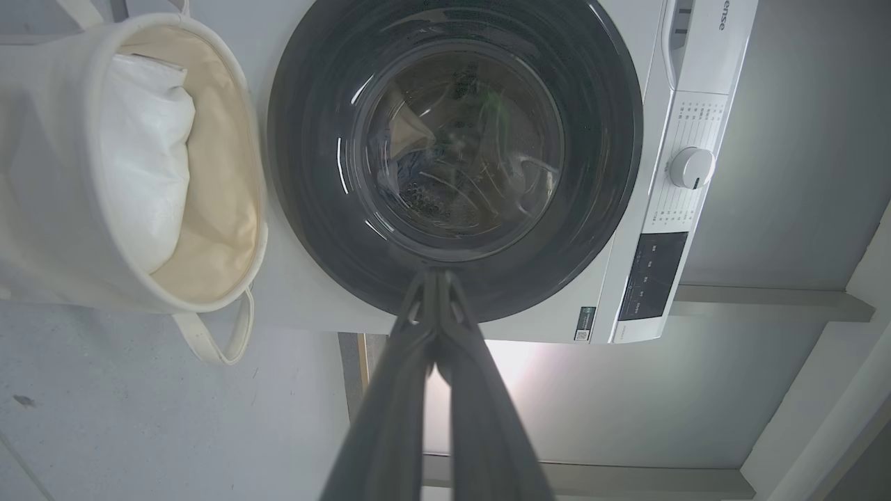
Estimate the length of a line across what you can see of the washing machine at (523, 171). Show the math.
Real size ≈ 60.7 cm
Opposite edges: (269, 171), (713, 171)
Size in the image = 713 - 269 = 444 px
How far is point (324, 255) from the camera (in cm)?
49.6
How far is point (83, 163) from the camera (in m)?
0.243
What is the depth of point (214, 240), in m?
0.481
